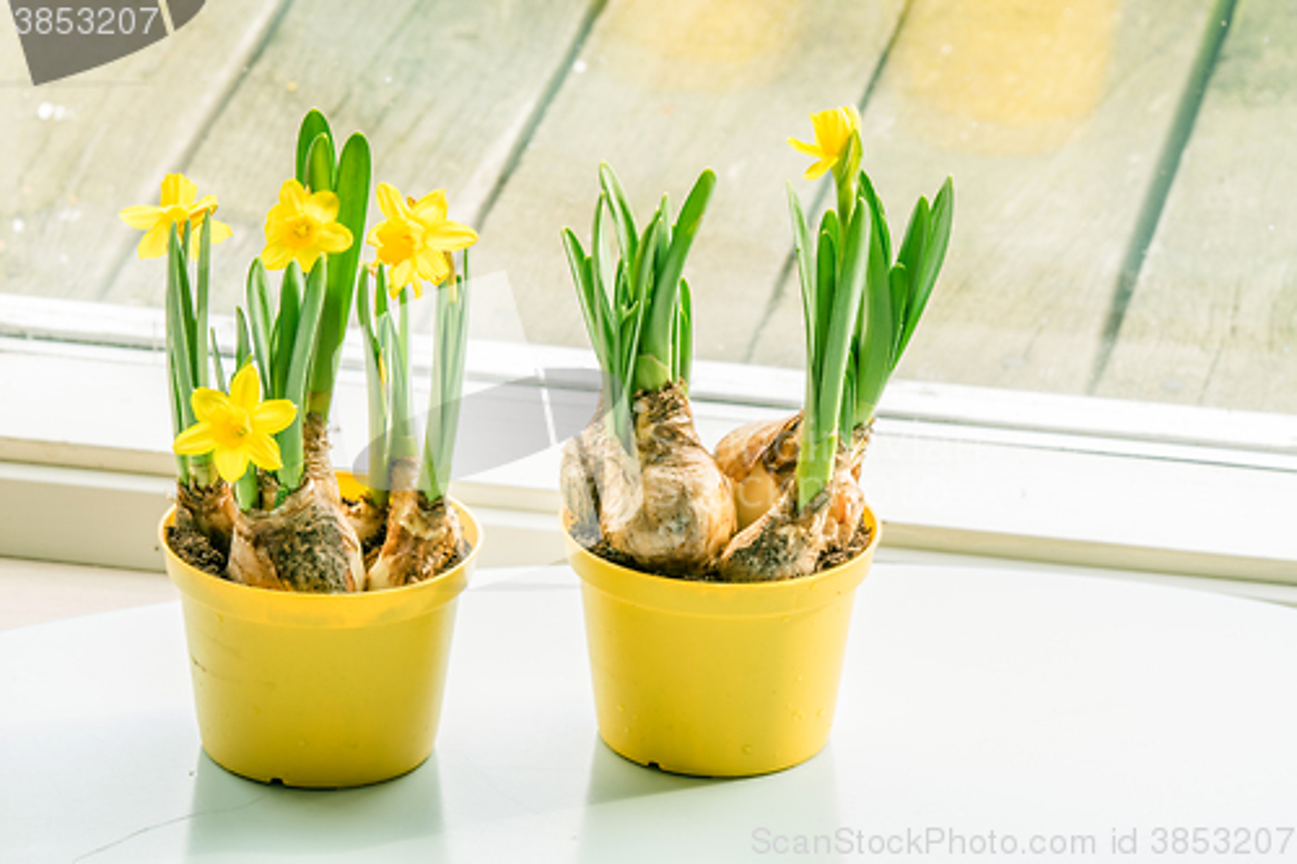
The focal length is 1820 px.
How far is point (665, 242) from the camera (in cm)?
69.5
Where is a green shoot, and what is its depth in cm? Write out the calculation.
Location: (857, 307)
Edge pixels: (802, 507), (857, 133)
Size in the image = √((857 - 802)² + (507 - 133)²) = 378 px
Actual size ≈ 14.7 cm
Distance = focal length × actual size / size in the image = 1820 × 14.7 / 378 = 70.8 cm
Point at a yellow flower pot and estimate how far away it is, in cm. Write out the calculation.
Location: (317, 673)
Edge pixels: (193, 675), (444, 670)
Size in the image = √((444 - 193)² + (675 - 670)²) = 251 px
Actual size ≈ 9.8 cm
Distance = focal length × actual size / size in the image = 1820 × 9.8 / 251 = 71.1 cm
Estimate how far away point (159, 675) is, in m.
0.811
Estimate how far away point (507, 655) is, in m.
0.848
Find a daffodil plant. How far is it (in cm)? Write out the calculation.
Location: (644, 395)
Edge pixels: (608, 167), (654, 572)
Size in the image = √((654 - 608)² + (572 - 167)²) = 408 px
Actual size ≈ 15.9 cm
Distance = focal length × actual size / size in the image = 1820 × 15.9 / 408 = 70.9 cm
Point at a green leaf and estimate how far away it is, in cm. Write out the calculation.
Location: (341, 271)
Edge pixels: (322, 416), (361, 136)
Size in the image = √((361 - 322)² + (416 - 136)²) = 283 px
Actual size ≈ 10.5 cm
Distance = focal length × actual size / size in the image = 1820 × 10.5 / 283 = 67.5 cm
